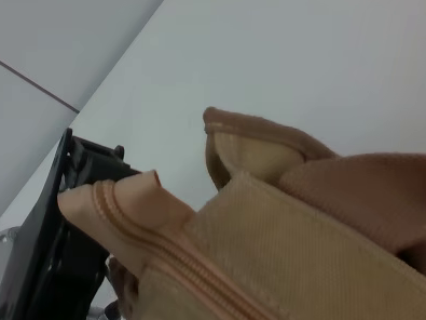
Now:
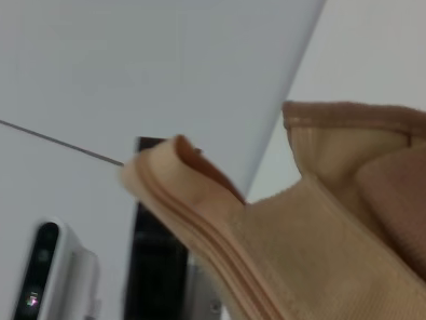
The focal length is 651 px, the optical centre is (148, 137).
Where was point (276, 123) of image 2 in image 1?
[138, 49]
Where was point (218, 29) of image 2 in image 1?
out of view
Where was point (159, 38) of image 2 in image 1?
out of view
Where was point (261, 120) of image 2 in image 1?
[122, 40]
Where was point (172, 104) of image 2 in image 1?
out of view
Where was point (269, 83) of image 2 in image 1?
[141, 4]
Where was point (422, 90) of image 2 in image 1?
[302, 70]
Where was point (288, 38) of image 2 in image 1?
out of view
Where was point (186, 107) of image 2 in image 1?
[49, 5]
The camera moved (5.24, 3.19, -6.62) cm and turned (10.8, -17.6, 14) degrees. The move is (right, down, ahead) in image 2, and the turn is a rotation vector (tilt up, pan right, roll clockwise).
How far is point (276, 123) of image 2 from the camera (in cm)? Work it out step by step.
Match in image 1: (138, 49)
Lens distortion: small
Without the rotation = (138, 49) rotated by (-10.8, 17.6, -14) degrees = (335, 151)
Shift in x = 335 - 276 = 59 px
Pixels from centre = 335 - 148 = 187 px
Depth = (focal length * move right - pixels from centre * move ahead) / shift = (651 * 5.24 - 187 * (-6.62)) / 59 = (3411.24 - (-1237.94)) / 59 = 4649.18 / 59 = 78.8 cm
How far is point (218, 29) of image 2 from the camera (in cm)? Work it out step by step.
Match in image 1: out of view, so can't triangulate
Depth by eye ≈ 78.1 cm
